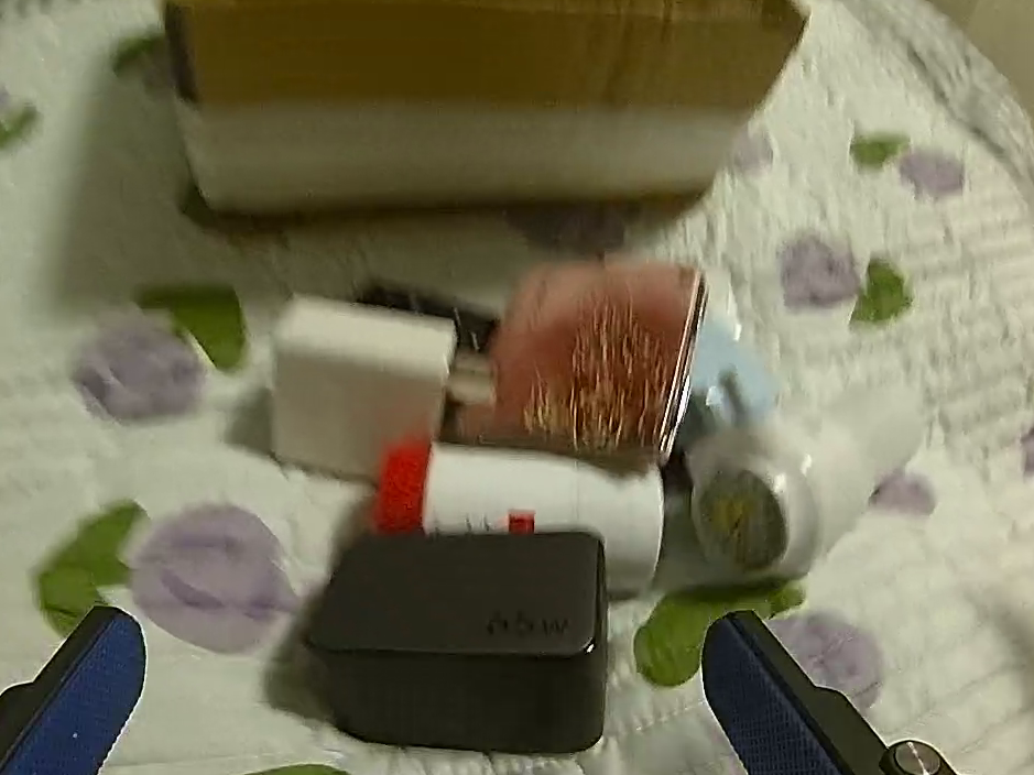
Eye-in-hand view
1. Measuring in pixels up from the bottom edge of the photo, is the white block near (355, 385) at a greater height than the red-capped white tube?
yes
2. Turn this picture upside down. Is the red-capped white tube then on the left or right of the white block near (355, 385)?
left
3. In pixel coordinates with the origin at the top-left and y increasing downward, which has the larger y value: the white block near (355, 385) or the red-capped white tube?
the red-capped white tube
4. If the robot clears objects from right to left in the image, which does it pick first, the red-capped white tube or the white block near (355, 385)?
the red-capped white tube
